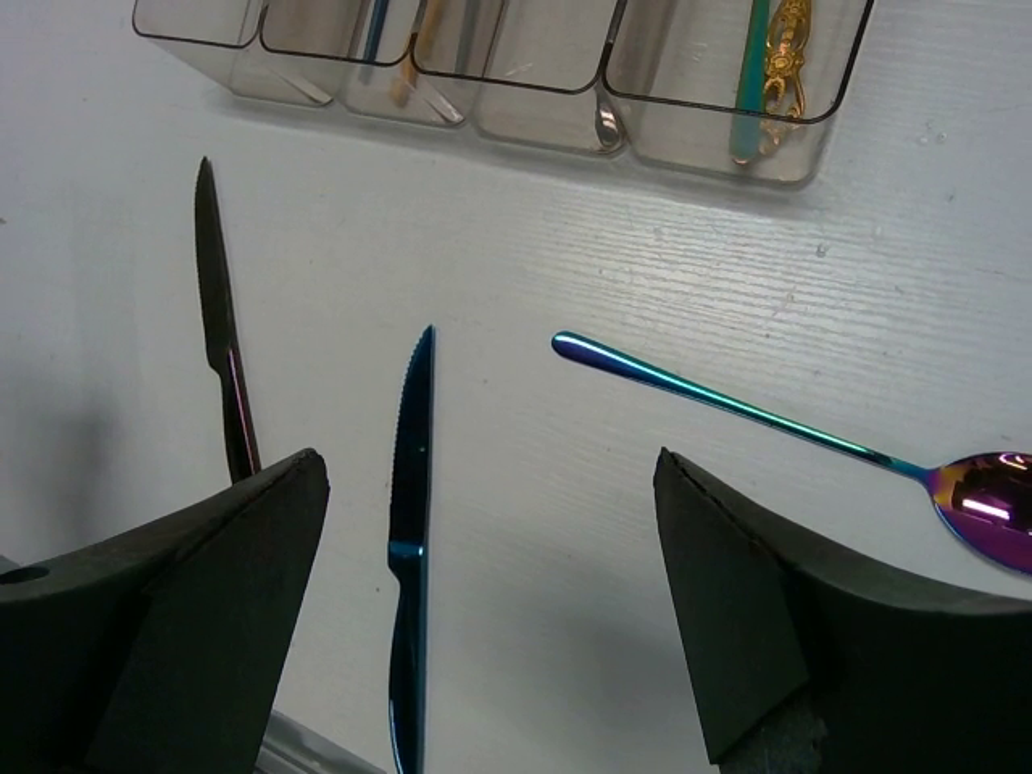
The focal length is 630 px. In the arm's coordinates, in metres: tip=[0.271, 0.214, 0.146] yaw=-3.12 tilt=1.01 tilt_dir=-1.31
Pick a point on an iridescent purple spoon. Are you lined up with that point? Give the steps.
Iridescent purple spoon: pixel (758, 411)
Where the gripper would land, going straight down: (608, 457)
Error right in the picture ≈ 0.060 m
Error up in the picture ≈ 0.020 m
Picture right, in the arm's axes = (cos(yaw), sin(yaw)) = (cos(-3.12), sin(-3.12)) = (-1.000, -0.022)
Picture up, in the arm's axes = (-sin(yaw), cos(yaw)) = (0.022, -1.000)
Move = error right × picture right + error up × picture up = 0.060 × (-1.000, -0.022) + 0.020 × (0.022, -1.000) = (-0.060, -0.021) m
Target = tip + move = (0.271, 0.214) + (-0.060, -0.021) = (0.211, 0.193) m
Length of the move = √((-0.060)² + (-0.021)²) = 0.064 m
Lined up (within 0.02 m)? 0.064 ≥ 0.02, so no
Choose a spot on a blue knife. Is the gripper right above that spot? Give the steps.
Blue knife: pixel (411, 532)
Where the gripper would land, going straight down: (608, 457)
Error right in the picture ≈ -0.095 m
Error up in the picture ≈ -0.037 m
Picture right, in the arm's axes = (cos(yaw), sin(yaw)) = (cos(-3.12), sin(-3.12)) = (-1.000, -0.022)
Picture up, in the arm's axes = (-sin(yaw), cos(yaw)) = (0.022, -1.000)
Move = error right × picture right + error up × picture up = -0.095 × (-1.000, -0.022) + (-0.037) × (0.022, -1.000) = (0.094, 0.039) m
Target = tip + move = (0.271, 0.214) + (0.094, 0.039) = (0.365, 0.253) m
Length of the move = √(0.094² + 0.039²) = 0.102 m
Lined up (within 0.02 m)? 0.102 ≥ 0.02, so no
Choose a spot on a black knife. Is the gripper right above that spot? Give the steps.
Black knife: pixel (218, 323)
Where the gripper would land, going straight down: (608, 457)
Error right in the picture ≈ -0.214 m
Error up in the picture ≈ 0.071 m
Picture right, in the arm's axes = (cos(yaw), sin(yaw)) = (cos(-3.12), sin(-3.12)) = (-1.000, -0.022)
Picture up, in the arm's axes = (-sin(yaw), cos(yaw)) = (0.022, -1.000)
Move = error right × picture right + error up × picture up = -0.214 × (-1.000, -0.022) + 0.071 × (0.022, -1.000) = (0.216, -0.066) m
Target = tip + move = (0.271, 0.214) + (0.216, -0.066) = (0.487, 0.148) m
Length of the move = √(0.216² + (-0.066)²) = 0.226 m
Lined up (within 0.02 m)? 0.226 ≥ 0.02, so no
